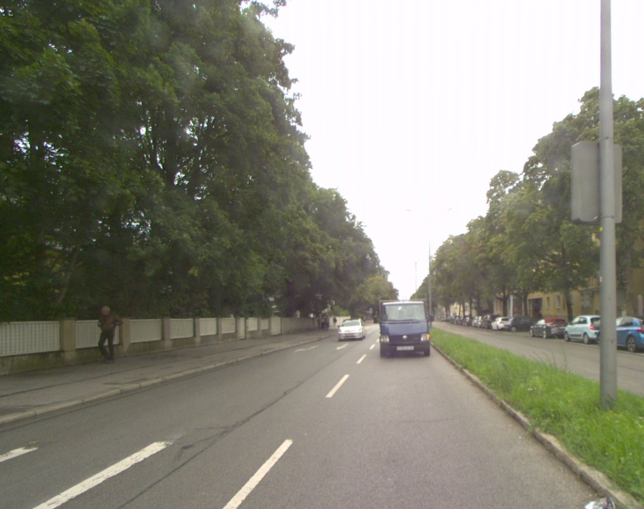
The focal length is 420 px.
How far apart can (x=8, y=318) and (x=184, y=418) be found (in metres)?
7.76

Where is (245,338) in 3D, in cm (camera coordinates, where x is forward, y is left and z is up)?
(2940, 486, -578)

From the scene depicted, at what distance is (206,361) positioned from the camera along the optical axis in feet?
56.2

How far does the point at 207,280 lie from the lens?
77.2 feet

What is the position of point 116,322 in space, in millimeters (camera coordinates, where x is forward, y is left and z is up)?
(15276, 6578, -2351)

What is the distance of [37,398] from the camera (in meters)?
10.1

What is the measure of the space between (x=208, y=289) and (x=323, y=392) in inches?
660

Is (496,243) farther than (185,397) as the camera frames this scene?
Yes

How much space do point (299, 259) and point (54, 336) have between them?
2163 centimetres

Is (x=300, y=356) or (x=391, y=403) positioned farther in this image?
(x=300, y=356)

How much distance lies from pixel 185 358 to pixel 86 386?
607 centimetres

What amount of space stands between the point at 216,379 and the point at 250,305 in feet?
62.8

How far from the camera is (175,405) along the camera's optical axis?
8920 mm

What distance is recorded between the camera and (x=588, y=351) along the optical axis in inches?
663

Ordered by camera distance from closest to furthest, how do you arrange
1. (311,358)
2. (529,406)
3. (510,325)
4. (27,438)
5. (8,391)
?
(529,406), (27,438), (8,391), (311,358), (510,325)

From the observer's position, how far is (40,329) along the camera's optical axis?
45.7 feet

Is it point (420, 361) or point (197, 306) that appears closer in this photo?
point (420, 361)

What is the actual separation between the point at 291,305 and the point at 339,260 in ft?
26.2

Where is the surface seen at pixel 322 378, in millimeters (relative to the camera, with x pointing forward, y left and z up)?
(11449, -77, -3418)

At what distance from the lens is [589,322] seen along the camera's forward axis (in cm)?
1990

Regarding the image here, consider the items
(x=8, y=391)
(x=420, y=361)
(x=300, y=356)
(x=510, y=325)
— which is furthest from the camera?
(x=510, y=325)

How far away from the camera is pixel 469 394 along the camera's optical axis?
7944 millimetres

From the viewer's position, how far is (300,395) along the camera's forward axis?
9.30 meters
